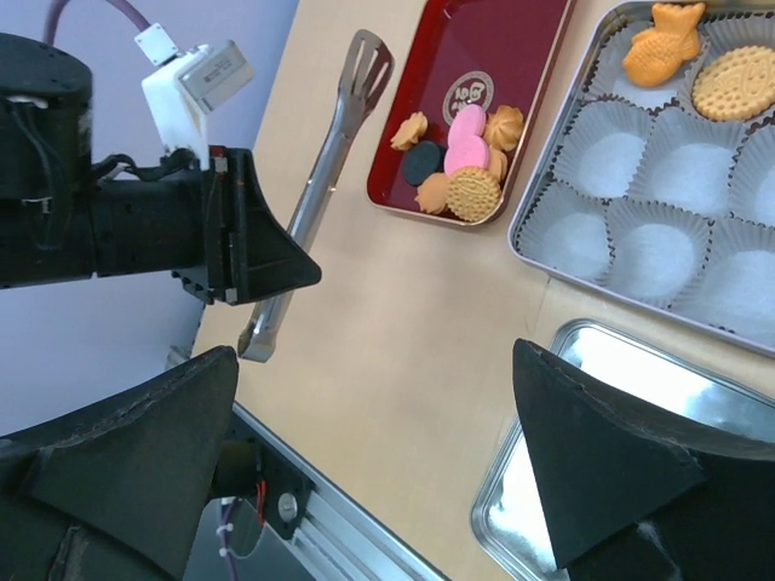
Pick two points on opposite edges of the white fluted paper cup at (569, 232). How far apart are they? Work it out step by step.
True size: about 5.5 cm
Opposite edges: (554, 269), (585, 198)
Apparent size = sqrt((585 - 554)^2 + (269 - 198)^2) = 77 px
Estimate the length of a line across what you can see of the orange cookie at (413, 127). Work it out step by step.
True size: about 4.2 cm
Opposite edges: (395, 149), (424, 115)
Apparent size = sqrt((424 - 395)^2 + (149 - 115)^2) = 45 px
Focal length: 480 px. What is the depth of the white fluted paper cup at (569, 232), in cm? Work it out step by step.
Depth = focal length * true size / apparent size = 480 * 5.5 / 77 = 34.3 cm
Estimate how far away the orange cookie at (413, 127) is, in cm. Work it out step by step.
Depth = focal length * true size / apparent size = 480 * 4.2 / 45 = 44.8 cm
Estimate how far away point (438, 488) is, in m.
0.40
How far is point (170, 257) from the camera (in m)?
0.28
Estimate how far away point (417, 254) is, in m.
0.46
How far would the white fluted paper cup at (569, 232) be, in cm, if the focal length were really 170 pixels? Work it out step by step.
Depth = focal length * true size / apparent size = 170 * 5.5 / 77 = 12.1 cm
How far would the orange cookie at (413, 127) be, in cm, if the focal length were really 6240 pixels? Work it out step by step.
Depth = focal length * true size / apparent size = 6240 * 4.2 / 45 = 582.4 cm
